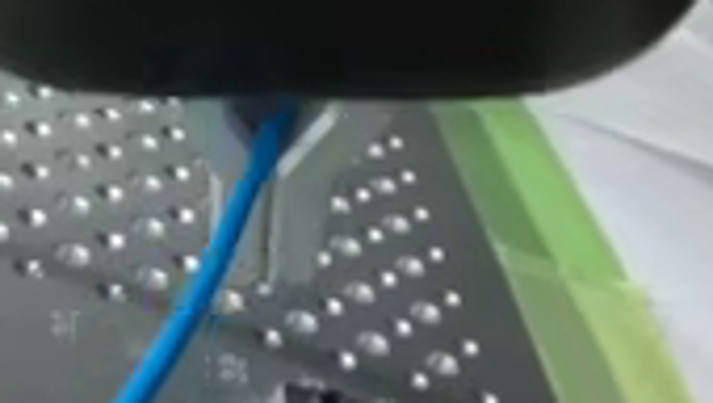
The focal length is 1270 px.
**Which is farther from the spot the photo was taken from, the point at <484, 140> or the point at <547, 295>?
a. the point at <547, 295>
b. the point at <484, 140>**
b.

**Is it the point at <85, 132> or the point at <555, 165> that's closer to the camera?
a. the point at <555, 165>
b. the point at <85, 132>**
b.

**From where this photo was taken, how far away is the point at <174, 178>?
a. 34.2cm
b. 17.2cm**
a.

**If you measured from the camera, how much farther would the point at <476, 149> be than the point at <270, 388>?
a. 15.9cm
b. 7.3cm
c. 3.4cm**
a.

**What's the as-the-crow-flies distance from the point at <476, 149> to the point at <547, 295>?
a. 12.6cm
b. 7.8cm
c. 20.4cm**
b.

**How long would a straight line from the point at <174, 178> to the point at <555, 165> be?
a. 36.0cm
b. 8.4cm
c. 17.4cm
d. 4.1cm**
c.

